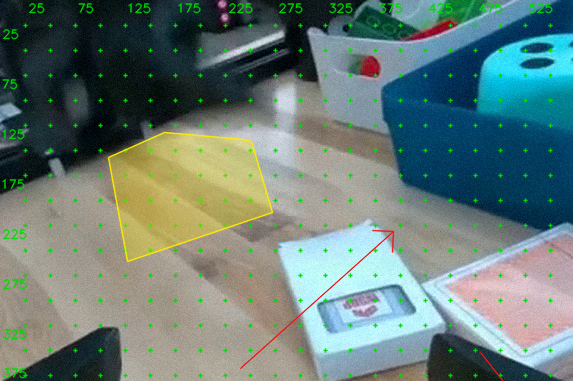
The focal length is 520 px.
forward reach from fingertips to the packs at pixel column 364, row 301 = 139 millimetres
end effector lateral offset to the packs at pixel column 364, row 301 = right by 57 millimetres
